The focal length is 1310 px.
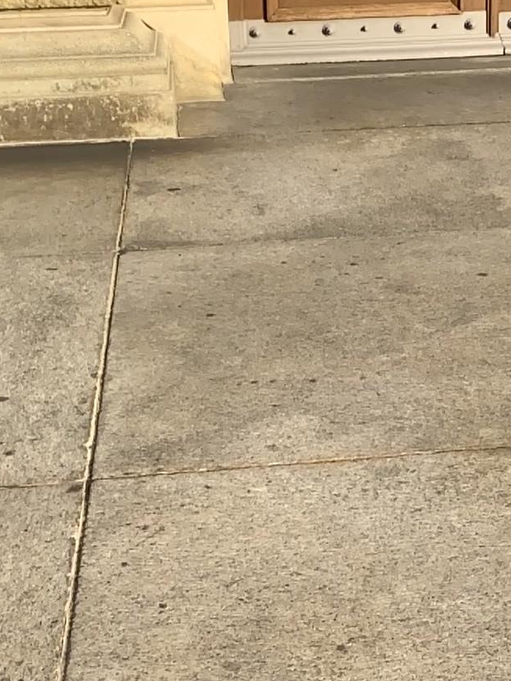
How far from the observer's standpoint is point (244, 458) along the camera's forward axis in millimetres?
2547

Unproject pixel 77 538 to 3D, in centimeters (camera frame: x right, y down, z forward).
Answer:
(-31, 34, 232)

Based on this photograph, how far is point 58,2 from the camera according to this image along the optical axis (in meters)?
5.01

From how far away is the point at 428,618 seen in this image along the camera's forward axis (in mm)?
2027

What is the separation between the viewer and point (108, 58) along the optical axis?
4930 mm

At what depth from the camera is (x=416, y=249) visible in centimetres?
366

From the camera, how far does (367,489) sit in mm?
2418

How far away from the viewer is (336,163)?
4550 mm

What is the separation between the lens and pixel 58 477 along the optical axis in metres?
2.52

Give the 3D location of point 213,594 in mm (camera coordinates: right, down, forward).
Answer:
(-66, 405, 2126)

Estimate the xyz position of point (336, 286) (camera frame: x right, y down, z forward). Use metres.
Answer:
(0.21, -0.14, 3.41)

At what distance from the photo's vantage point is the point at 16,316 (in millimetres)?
3303
